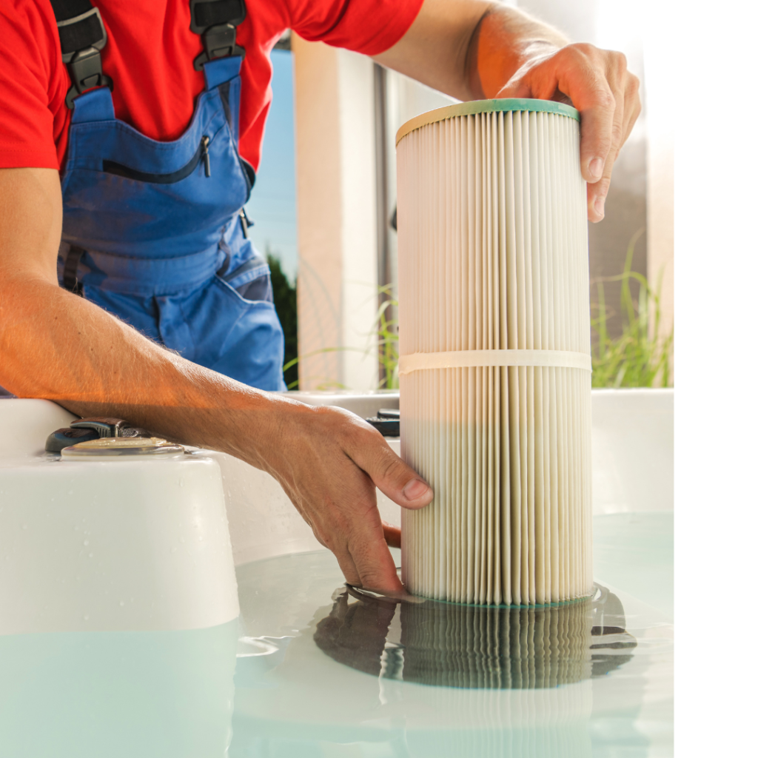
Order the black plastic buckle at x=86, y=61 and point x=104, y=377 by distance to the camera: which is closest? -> point x=104, y=377
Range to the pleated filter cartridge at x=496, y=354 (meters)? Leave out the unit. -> 0.679
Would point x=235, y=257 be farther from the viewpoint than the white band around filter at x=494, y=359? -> Yes
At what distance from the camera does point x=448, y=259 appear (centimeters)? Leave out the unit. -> 69.3
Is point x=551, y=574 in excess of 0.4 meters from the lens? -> Yes
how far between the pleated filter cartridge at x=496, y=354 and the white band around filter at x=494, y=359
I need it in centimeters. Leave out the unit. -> 0.4
